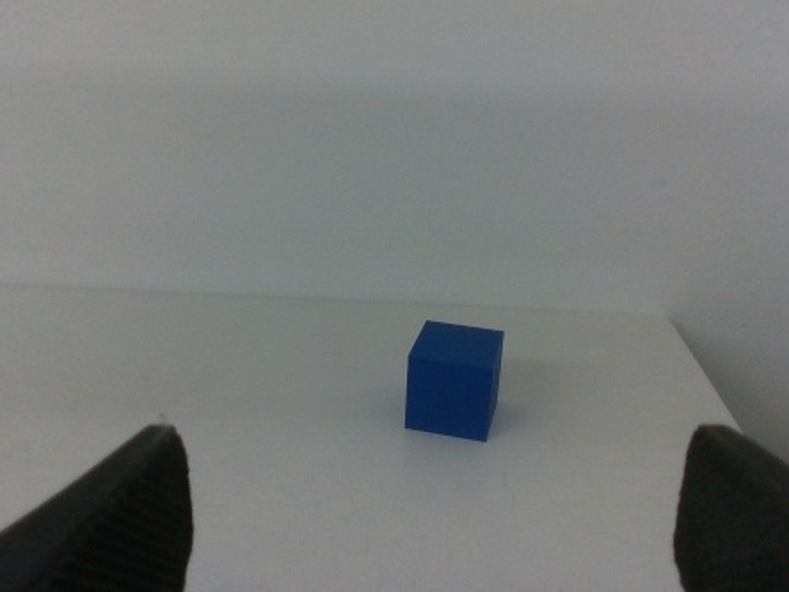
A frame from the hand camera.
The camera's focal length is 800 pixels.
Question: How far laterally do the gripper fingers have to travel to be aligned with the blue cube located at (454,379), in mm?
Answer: 29 mm right or so.

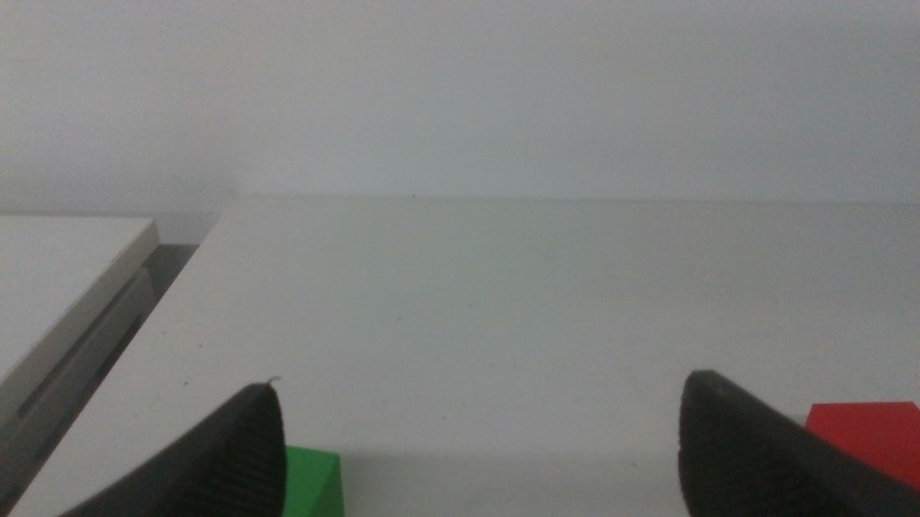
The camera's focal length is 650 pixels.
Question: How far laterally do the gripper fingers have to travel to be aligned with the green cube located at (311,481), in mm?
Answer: 66 mm left or so.

